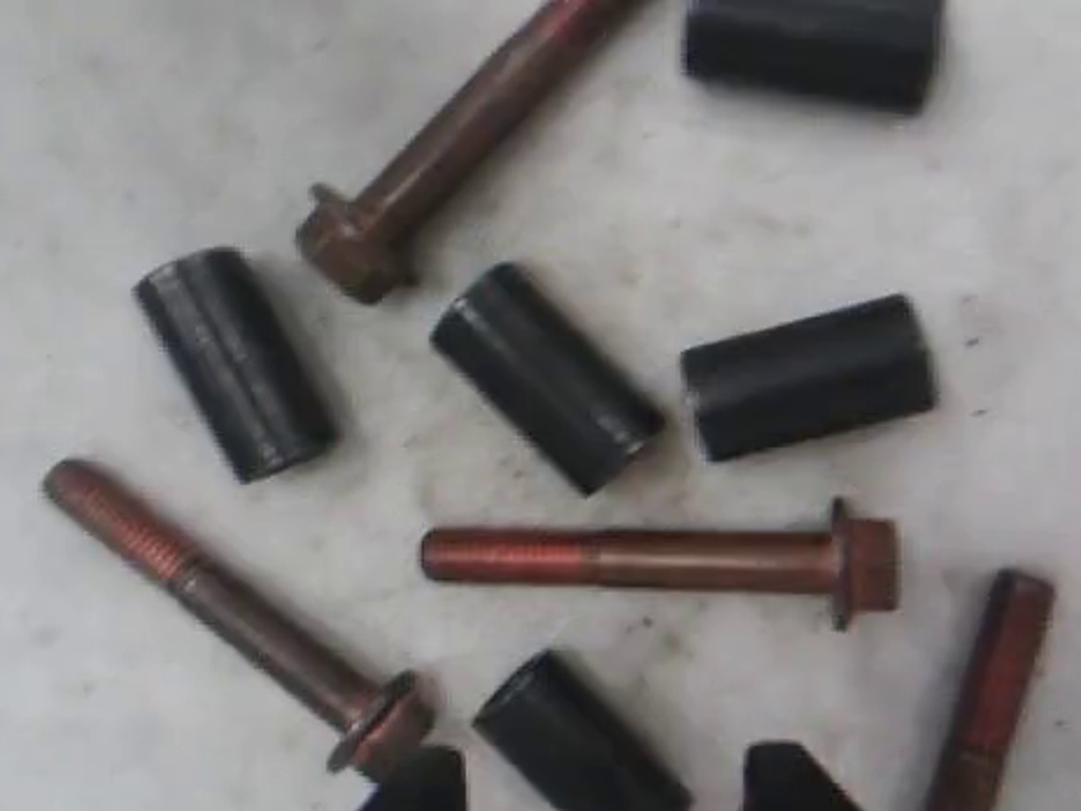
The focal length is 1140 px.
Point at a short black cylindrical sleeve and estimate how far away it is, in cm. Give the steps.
Location: (578, 758)
Opposite edges: (545, 800), (625, 722)
Span in pixels = √((625 - 545)² + (800 - 722)²) = 112 px
Physical span ≈ 1.8 cm
Distance = focal length · physical span / span in pixels = 1140 · 1.8 / 112 = 18.3 cm
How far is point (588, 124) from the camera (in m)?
0.173
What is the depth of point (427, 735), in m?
0.189
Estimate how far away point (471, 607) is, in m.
0.191
